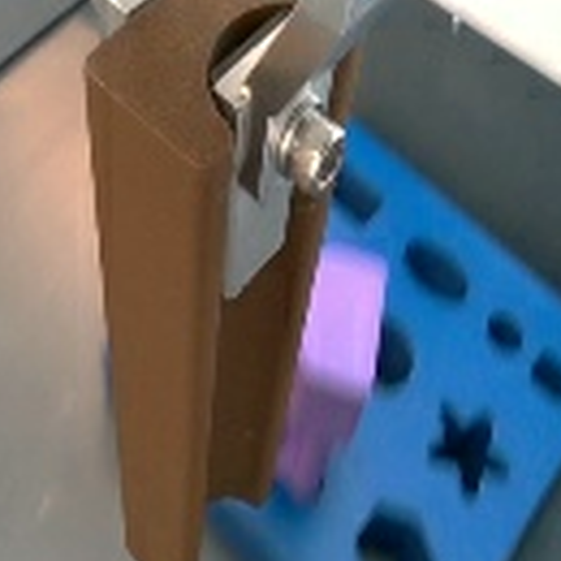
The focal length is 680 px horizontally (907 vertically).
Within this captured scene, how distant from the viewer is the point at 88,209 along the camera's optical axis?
51.3cm

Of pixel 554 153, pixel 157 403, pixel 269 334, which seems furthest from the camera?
pixel 554 153

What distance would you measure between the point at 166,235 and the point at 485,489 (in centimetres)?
31.8

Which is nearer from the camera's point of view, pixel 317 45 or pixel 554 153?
pixel 317 45

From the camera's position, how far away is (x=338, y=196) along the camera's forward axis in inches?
20.08

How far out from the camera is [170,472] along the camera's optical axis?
164mm

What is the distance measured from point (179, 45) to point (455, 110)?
417 mm

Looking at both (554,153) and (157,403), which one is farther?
(554,153)

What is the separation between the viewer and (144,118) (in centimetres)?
11.2

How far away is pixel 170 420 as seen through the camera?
0.496 ft

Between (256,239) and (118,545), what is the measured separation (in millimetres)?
306

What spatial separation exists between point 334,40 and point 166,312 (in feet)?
0.160

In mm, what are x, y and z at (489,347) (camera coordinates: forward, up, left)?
(440, -32, -127)

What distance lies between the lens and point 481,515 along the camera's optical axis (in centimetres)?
38.5

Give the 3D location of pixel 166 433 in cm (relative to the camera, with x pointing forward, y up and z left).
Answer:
(15.5, -2.7, 2.7)

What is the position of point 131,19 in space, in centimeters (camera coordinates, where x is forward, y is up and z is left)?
(12.2, 3.6, 2.7)

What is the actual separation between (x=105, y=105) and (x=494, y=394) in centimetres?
35.3

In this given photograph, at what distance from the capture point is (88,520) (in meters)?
0.398

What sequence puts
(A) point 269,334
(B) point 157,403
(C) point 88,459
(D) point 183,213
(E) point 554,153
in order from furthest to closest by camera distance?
(E) point 554,153
(C) point 88,459
(A) point 269,334
(B) point 157,403
(D) point 183,213

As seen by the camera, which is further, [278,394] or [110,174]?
[278,394]

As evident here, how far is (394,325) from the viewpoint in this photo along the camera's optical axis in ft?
1.441

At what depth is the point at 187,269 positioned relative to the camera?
121 millimetres

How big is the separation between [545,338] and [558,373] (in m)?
0.018
